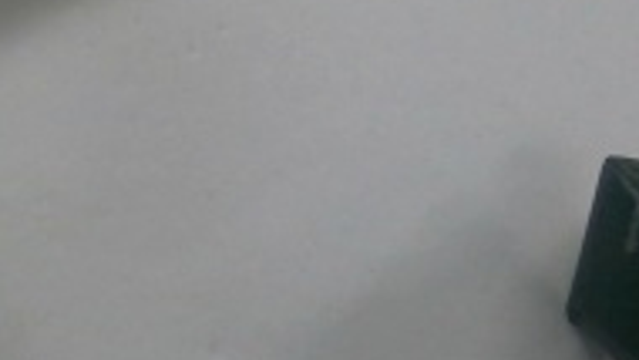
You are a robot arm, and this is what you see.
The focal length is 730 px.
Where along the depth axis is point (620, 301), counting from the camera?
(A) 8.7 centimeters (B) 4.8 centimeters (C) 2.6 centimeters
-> A
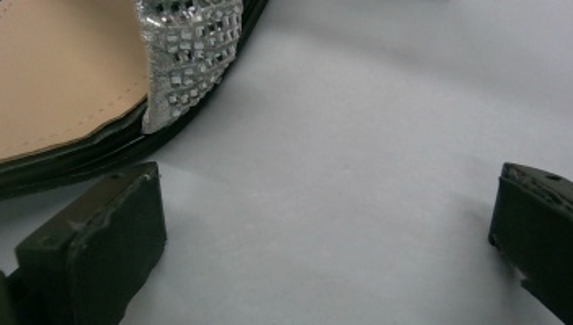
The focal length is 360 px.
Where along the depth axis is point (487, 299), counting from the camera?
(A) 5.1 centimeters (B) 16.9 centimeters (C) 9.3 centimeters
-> C
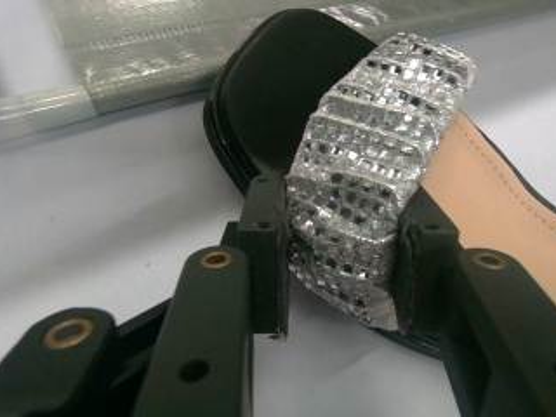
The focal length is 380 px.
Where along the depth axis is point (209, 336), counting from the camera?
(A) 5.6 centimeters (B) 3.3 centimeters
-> A
